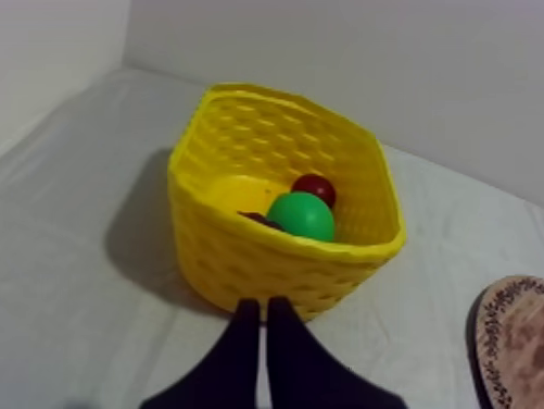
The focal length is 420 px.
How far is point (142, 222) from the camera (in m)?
0.353
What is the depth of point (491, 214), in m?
0.456
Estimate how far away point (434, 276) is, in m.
0.359
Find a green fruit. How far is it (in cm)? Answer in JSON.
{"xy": [301, 212], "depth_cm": 34.2}
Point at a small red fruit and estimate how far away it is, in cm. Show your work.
Position in the image: (311, 180)
Edges: (297, 179), (336, 196)
Apparent span = √((336 - 297)² + (196 - 179)²) = 43 px
Real span ≈ 4.2 cm
Distance = focal length × real span / apparent span = 420 × 4.2 / 43 = 41.0 cm
